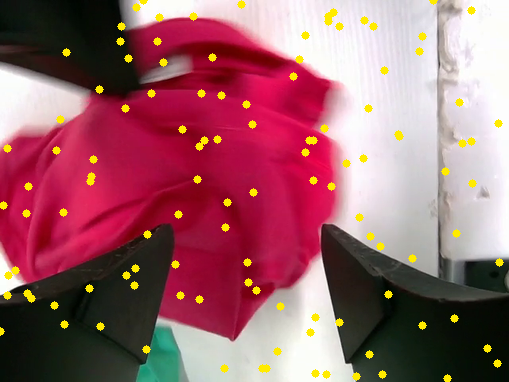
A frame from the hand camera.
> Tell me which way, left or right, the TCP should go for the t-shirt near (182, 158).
left
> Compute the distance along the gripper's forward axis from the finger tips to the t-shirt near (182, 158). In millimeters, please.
approximately 49 millimetres
